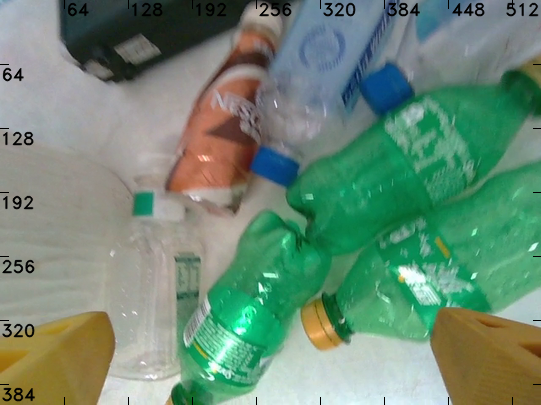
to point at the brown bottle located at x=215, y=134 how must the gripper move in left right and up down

Shift 36 mm left and 16 mm up.

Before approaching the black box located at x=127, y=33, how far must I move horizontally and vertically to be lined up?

That's 117 mm left and 79 mm up.

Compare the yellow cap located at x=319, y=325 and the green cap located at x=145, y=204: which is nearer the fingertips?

The yellow cap is nearer.

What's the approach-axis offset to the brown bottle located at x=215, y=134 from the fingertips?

Still 150 mm.

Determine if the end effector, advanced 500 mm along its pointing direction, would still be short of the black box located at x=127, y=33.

No.

